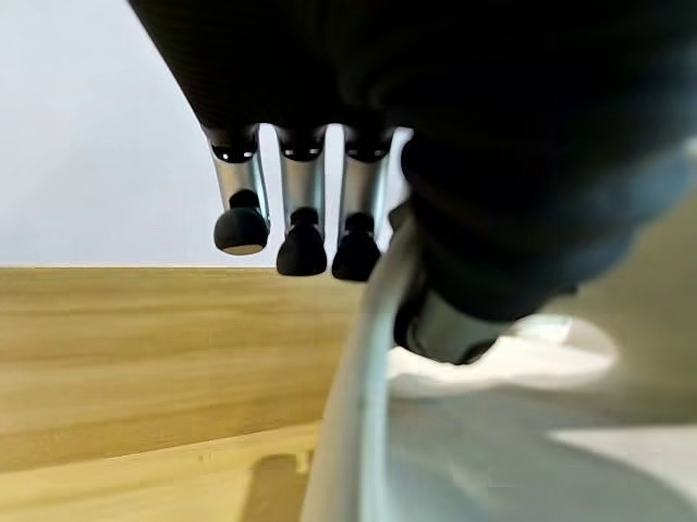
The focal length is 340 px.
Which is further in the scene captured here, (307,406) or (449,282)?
(307,406)

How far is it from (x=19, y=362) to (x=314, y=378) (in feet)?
0.35

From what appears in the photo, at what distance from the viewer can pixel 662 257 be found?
0.505 feet

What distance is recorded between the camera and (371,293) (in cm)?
7.6

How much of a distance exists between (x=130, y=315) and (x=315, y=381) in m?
0.08

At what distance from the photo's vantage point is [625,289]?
169mm

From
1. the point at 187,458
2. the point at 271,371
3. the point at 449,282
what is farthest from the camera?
the point at 271,371

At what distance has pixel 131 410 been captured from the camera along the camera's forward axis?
0.397 feet

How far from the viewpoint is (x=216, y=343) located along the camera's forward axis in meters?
0.14

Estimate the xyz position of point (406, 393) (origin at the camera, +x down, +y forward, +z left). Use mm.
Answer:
(50, 154, -23)

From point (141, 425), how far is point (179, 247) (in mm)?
85

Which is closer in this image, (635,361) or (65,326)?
(65,326)

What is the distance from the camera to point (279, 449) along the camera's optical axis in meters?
0.13

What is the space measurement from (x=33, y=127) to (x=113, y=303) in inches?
3.43

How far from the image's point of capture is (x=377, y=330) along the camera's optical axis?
75 millimetres

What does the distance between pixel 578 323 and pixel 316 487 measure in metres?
0.16

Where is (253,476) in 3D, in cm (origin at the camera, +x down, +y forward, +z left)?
(7.1, 12.4, 3.7)

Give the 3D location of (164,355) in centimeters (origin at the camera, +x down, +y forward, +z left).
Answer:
(2.9, 13.6, 7.6)

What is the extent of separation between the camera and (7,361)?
118mm

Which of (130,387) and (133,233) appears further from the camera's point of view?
(133,233)

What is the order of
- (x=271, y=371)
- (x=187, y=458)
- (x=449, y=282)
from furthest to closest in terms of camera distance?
(x=271, y=371) > (x=187, y=458) > (x=449, y=282)

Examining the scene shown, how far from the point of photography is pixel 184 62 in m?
0.06

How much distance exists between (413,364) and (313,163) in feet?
0.33
